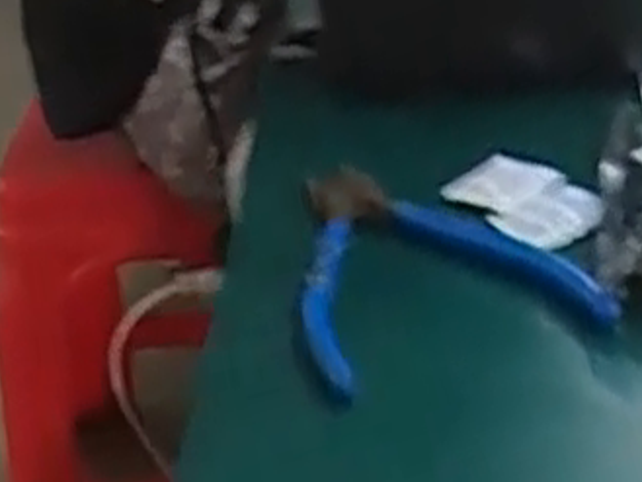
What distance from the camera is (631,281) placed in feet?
1.454

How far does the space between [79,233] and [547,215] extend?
86.1cm

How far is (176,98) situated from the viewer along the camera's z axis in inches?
45.93

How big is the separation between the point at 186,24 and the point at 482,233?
674 millimetres

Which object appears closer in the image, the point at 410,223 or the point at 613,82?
the point at 410,223

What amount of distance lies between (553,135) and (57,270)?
2.724 feet

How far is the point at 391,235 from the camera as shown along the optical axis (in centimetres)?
51.0

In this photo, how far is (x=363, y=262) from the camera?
0.513 metres

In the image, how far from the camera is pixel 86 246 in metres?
1.324

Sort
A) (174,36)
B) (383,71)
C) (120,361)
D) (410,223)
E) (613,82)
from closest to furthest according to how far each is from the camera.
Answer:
1. (410,223)
2. (613,82)
3. (383,71)
4. (120,361)
5. (174,36)

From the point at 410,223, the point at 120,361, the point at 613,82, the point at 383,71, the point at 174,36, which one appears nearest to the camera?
the point at 410,223

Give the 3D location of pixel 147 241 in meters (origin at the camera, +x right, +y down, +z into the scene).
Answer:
(-0.156, 0.000, 1.312)

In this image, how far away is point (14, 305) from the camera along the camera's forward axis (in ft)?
4.737

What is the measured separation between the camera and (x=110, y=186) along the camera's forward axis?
50.91 inches

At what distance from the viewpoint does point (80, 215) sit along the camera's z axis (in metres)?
1.324

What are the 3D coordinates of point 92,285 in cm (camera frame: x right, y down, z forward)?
(-21.2, 4.2, 136.0)

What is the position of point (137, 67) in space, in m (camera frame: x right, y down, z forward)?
(-0.150, -0.143, 1.203)

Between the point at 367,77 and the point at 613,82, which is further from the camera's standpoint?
the point at 367,77

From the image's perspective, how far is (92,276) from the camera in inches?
53.22

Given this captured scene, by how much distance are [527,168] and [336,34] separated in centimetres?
15.3

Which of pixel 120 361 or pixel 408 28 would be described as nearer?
pixel 408 28

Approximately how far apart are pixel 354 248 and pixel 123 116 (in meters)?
0.738

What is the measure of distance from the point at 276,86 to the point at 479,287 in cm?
24.8
